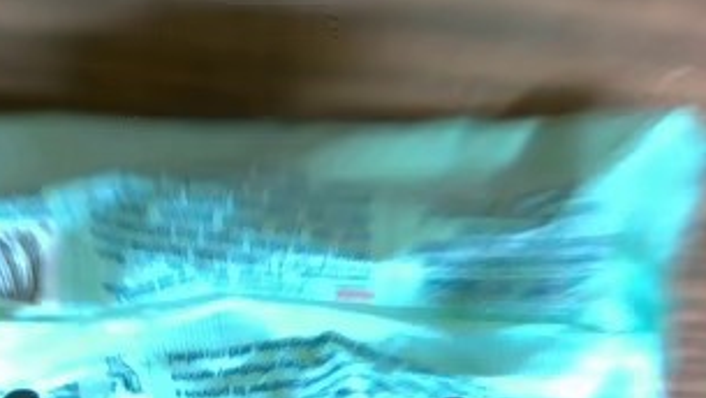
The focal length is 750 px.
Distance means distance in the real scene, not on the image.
Based on this photo, what's the distance between the spot at pixel x=126, y=278 and the spot at pixel x=427, y=248?
I get 4.8 cm.

How far into the scene is the spot at pixel x=126, y=278, counting from the camera?
Approximately 11.6 cm.

How far apart are the spot at pixel x=619, y=86 and the spot at pixel x=234, y=165 in real space, point to point?
About 6.2 cm apart.

